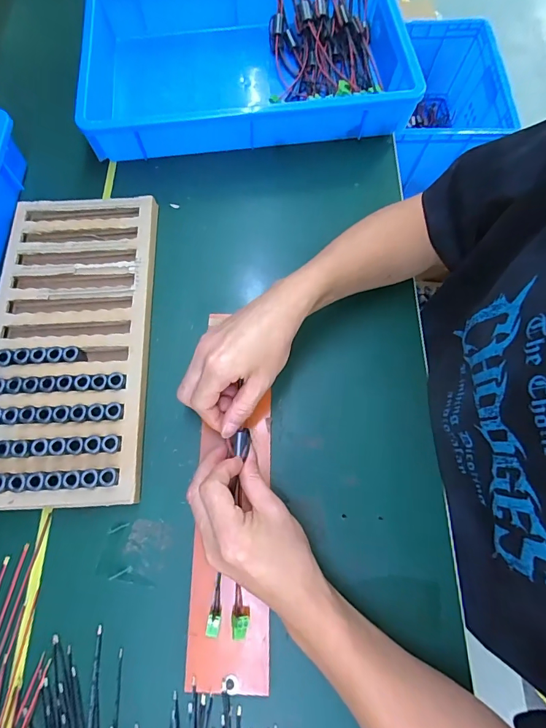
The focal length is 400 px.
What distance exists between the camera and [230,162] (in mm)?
531

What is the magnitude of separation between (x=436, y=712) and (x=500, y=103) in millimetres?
1184

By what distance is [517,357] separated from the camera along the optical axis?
12.01 inches

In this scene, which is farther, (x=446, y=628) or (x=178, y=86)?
(x=178, y=86)

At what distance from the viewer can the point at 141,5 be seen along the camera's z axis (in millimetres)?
537

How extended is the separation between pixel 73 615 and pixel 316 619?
227 mm

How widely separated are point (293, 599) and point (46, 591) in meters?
0.240

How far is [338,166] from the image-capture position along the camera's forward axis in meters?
0.541

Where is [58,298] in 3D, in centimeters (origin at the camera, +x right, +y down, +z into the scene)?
(-25.3, -8.0, 45.0)

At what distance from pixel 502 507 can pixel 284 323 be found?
22.1cm

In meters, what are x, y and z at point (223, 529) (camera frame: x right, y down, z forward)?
(-0.041, 0.125, 0.326)

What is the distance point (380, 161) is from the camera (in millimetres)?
539

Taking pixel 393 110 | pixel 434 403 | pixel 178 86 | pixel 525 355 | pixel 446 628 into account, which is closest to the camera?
pixel 525 355

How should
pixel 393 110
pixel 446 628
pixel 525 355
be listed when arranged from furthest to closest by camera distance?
pixel 393 110 → pixel 446 628 → pixel 525 355

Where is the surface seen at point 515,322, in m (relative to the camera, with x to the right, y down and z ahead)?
(0.179, -0.034, 0.313)

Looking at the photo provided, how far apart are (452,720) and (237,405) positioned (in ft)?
0.899

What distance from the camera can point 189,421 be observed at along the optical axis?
43.9 centimetres

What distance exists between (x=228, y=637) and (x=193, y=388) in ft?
0.723

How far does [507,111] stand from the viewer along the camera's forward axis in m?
0.948

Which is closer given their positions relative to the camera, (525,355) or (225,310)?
(525,355)

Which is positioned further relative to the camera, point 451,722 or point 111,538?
point 111,538

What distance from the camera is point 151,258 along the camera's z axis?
18.43 inches

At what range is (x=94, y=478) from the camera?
1.285 ft
